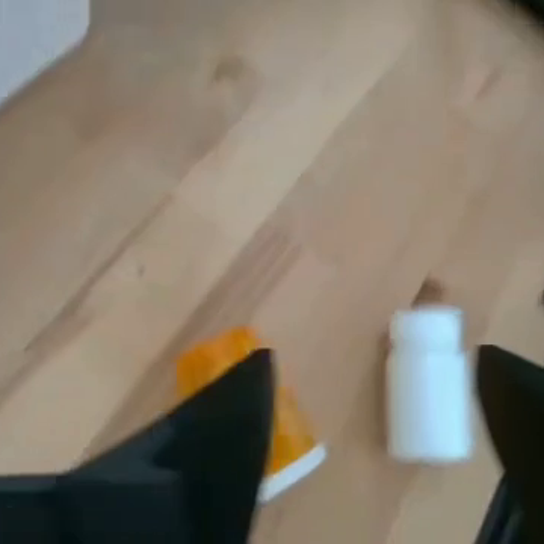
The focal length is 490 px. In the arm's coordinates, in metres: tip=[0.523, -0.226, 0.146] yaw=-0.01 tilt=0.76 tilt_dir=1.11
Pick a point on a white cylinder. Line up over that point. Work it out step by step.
White cylinder: at (426, 383)
Where the gripper would land: (237, 404)
Gap right in the picture ≈ 0.088 m
Gap up in the picture ≈ 0.011 m
Picture right, in the arm's axes = (cos(yaw), sin(yaw)) = (cos(-0.01), sin(-0.01)) = (1.000, -0.010)
Picture up, in the arm's axes = (-sin(yaw), cos(yaw)) = (0.010, 1.000)
Move = gap right · picture right + gap up · picture up = 0.088 · (1.000, -0.010) + 0.011 · (0.010, 1.000) = (0.088, 0.010) m
Goal = tip + move = (0.523, -0.226) + (0.088, 0.010) = (0.611, -0.216) m
Length of the move = √(0.088² + 0.010²) = 0.089 m
Lined up to begin with (within 0.02 m)? 0.089 ≥ 0.02, so no
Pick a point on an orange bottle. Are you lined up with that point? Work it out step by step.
Orange bottle: at (215, 357)
Where the gripper would land: (237, 404)
Gap right in the picture ≈ -0.016 m
Gap up in the picture ≈ 0.018 m
Picture right, in the arm's axes = (cos(yaw), sin(yaw)) = (cos(-0.01), sin(-0.01)) = (1.000, -0.010)
Picture up, in the arm's axes = (-sin(yaw), cos(yaw)) = (0.010, 1.000)
Move = gap right · picture right + gap up · picture up = -0.016 · (1.000, -0.010) + 0.018 · (0.010, 1.000) = (-0.016, 0.018) m
Goal = tip + move = (0.523, -0.226) + (-0.016, 0.018) = (0.507, -0.208) m
Length of the move = √((-0.016)² + 0.018²) = 0.024 m
Lined up (within 0.02 m)? 0.024 ≥ 0.02, so no
